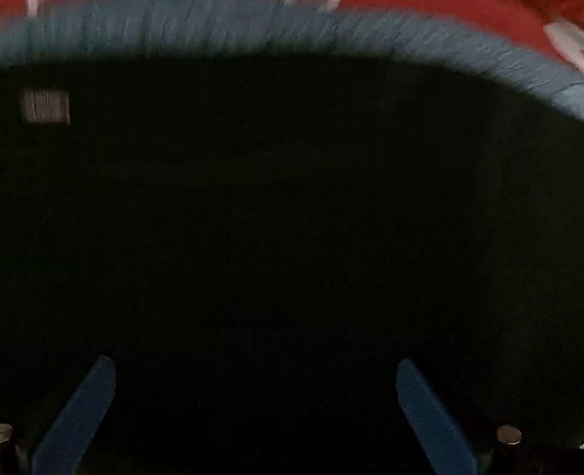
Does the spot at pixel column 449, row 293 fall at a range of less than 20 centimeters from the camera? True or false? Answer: True
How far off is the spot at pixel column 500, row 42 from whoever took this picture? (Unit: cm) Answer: About 14.0 centimeters.
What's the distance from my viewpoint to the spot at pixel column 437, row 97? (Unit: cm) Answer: About 13.9 centimeters.
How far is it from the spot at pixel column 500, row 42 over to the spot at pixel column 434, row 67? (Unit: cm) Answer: Best guess: 4.5 centimeters.
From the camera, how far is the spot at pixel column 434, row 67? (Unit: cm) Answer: The camera is 13.7 centimeters from the spot at pixel column 434, row 67.
